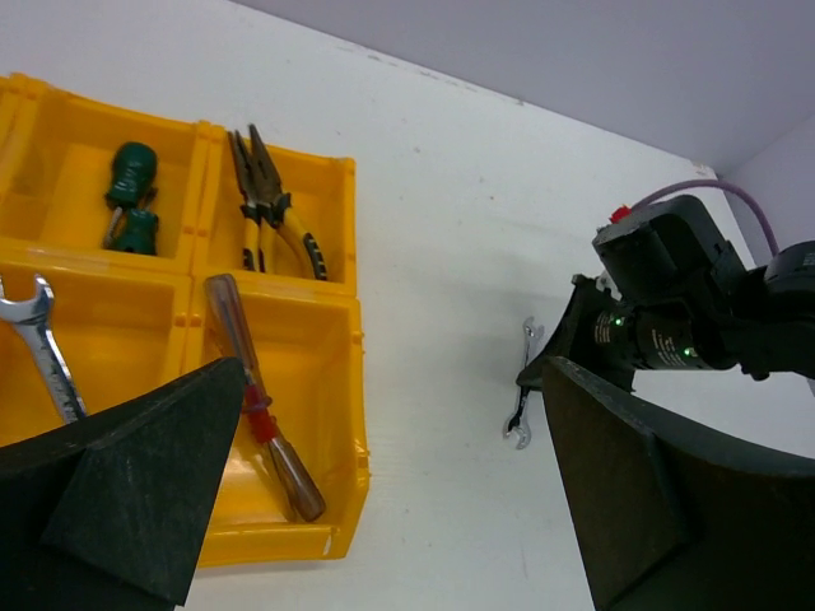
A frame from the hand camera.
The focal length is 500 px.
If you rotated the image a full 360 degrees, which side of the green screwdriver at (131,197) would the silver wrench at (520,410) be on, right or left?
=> Right.
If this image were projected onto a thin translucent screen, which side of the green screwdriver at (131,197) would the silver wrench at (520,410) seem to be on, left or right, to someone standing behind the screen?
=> Left.
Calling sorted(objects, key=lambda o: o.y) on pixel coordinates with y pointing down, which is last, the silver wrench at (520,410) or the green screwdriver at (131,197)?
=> The silver wrench.
